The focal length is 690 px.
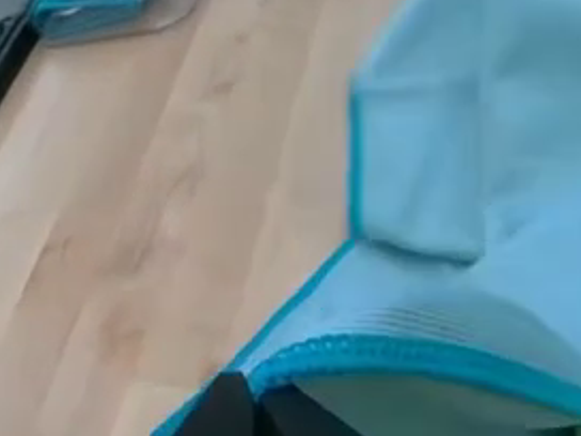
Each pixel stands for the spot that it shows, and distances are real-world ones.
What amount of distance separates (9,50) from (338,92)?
0.294 m

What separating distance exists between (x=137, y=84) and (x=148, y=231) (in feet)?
0.483

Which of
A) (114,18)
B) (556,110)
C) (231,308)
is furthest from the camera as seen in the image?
(114,18)

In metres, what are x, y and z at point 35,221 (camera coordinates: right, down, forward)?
(-0.167, 0.002, 0.437)

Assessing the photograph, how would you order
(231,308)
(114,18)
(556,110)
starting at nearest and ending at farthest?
(556,110), (231,308), (114,18)

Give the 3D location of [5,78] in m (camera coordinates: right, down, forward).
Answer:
(-0.234, -0.115, 0.552)

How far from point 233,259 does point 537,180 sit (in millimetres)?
154

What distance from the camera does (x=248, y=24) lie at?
51.2cm

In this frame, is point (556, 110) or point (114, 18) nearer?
point (556, 110)

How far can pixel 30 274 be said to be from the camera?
0.406 metres

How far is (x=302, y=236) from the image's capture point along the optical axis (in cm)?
37.1

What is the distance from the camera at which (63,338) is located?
36.6 centimetres

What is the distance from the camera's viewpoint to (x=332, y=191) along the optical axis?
1.265 feet

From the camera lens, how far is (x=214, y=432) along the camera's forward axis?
79 mm

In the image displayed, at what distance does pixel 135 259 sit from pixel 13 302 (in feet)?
0.266

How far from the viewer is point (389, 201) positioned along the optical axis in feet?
1.096

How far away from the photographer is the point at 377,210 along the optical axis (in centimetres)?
33.6

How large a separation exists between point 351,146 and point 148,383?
0.518 ft

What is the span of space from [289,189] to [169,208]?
0.240ft

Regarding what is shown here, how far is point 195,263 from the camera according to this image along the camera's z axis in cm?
37.7

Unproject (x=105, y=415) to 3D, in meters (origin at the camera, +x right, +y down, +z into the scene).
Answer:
(-0.092, 0.098, 0.327)

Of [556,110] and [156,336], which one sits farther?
[156,336]
